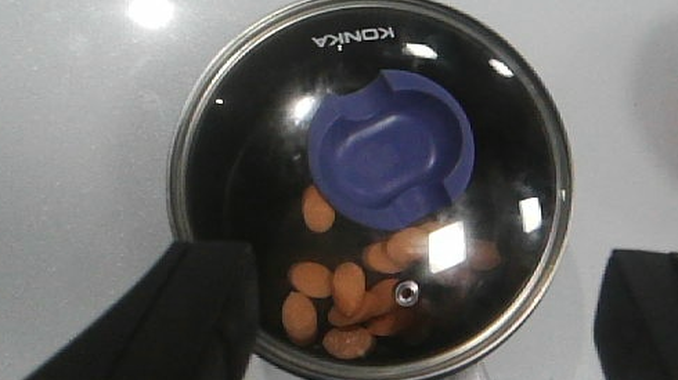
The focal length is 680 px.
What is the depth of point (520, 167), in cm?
30.6
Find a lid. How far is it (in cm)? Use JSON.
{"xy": [343, 192], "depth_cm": 24.1}
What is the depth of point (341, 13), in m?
0.309
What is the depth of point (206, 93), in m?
0.292
